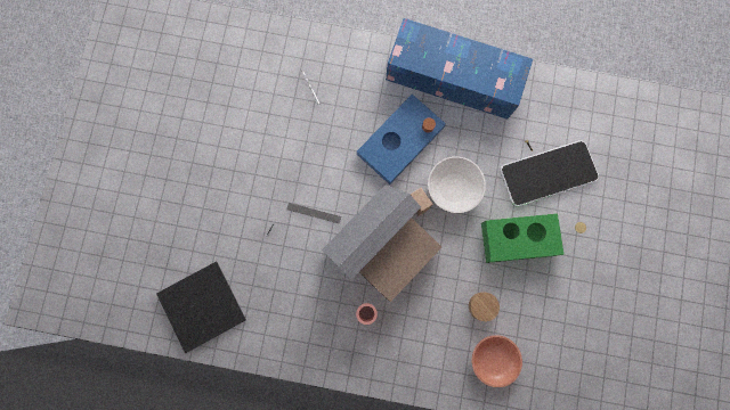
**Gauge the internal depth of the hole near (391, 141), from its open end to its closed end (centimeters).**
1.8 cm.

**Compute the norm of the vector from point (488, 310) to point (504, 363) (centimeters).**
9.1 cm.

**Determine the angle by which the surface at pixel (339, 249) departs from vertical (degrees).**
27 deg.

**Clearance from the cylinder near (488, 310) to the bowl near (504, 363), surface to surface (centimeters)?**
2.3 cm.

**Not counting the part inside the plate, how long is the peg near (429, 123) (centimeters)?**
1.6 cm.

